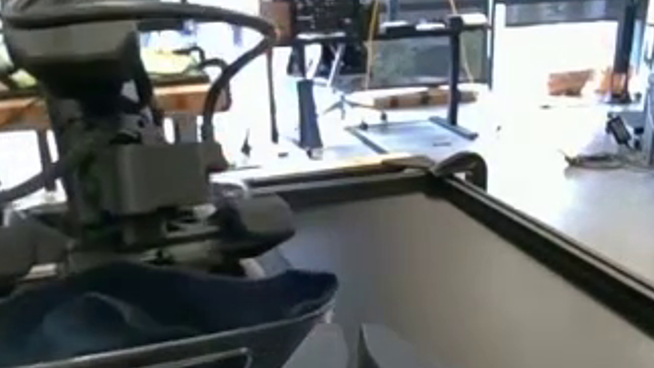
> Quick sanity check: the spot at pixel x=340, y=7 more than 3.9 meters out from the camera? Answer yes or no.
No.
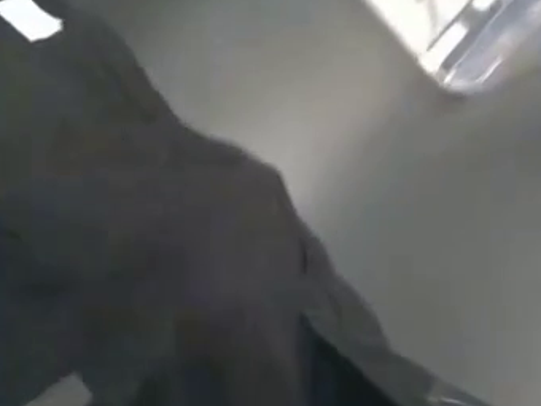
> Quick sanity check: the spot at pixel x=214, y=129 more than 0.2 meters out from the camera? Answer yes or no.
Yes.
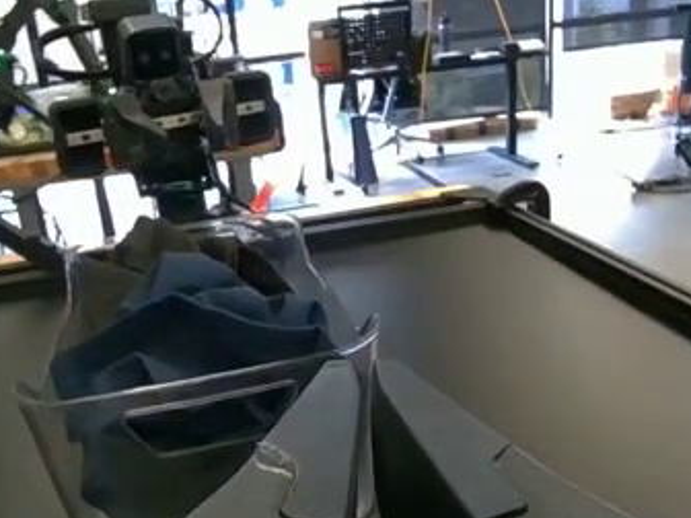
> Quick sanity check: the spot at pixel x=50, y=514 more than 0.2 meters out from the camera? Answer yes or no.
Yes.
